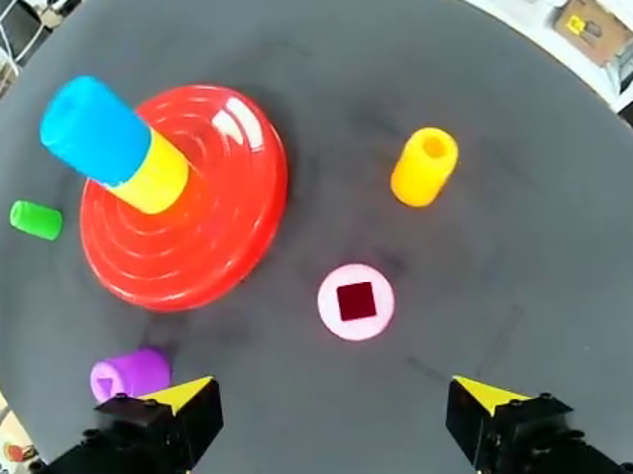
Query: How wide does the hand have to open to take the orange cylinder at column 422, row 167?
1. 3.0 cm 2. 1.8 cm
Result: 1
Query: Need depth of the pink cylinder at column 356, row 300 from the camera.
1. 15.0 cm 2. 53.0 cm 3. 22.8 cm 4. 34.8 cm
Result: 1
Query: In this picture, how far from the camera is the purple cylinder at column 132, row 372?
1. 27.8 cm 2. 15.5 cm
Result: 2
